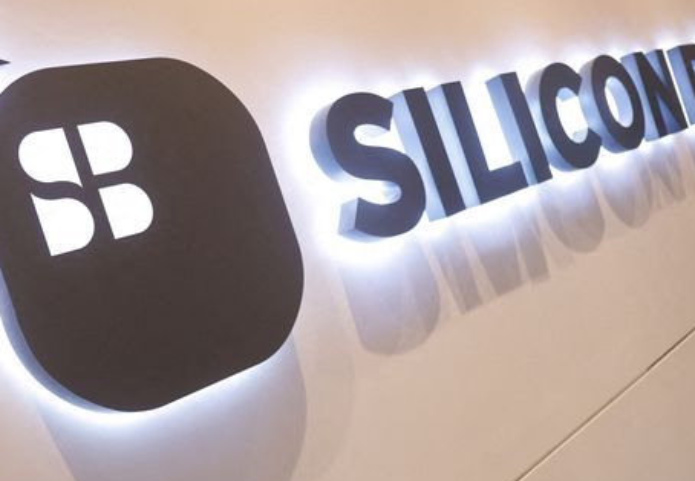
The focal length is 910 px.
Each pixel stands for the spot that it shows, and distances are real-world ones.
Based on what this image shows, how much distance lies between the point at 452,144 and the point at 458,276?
1.09ft

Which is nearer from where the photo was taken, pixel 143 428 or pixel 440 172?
pixel 143 428

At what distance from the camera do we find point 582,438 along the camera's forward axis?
7.58ft

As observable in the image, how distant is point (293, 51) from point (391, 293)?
1.78 feet

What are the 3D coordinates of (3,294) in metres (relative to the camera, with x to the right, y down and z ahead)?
(-0.49, 0.08, 1.31)

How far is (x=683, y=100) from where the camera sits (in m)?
3.38

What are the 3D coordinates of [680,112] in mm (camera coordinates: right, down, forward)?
(1182, -453, 3239)

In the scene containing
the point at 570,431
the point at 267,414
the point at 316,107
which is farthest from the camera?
the point at 570,431

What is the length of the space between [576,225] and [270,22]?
1113 millimetres

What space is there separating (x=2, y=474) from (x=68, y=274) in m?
0.30

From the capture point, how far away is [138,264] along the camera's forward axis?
57.4 inches

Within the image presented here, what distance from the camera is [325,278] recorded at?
1811mm

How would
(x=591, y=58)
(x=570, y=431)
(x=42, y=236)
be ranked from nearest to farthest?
(x=42, y=236) → (x=570, y=431) → (x=591, y=58)

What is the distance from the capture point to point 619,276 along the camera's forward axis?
2656mm

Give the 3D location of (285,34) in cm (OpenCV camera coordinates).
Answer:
(-13, -43, 190)

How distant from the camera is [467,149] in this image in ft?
7.23

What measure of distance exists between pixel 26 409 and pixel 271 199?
599 mm

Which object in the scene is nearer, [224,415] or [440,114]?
[224,415]

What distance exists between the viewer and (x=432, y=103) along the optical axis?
2.19m

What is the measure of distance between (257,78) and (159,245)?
469mm

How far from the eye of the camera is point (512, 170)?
230 cm

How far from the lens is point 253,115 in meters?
1.77

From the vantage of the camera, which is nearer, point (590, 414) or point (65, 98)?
point (65, 98)
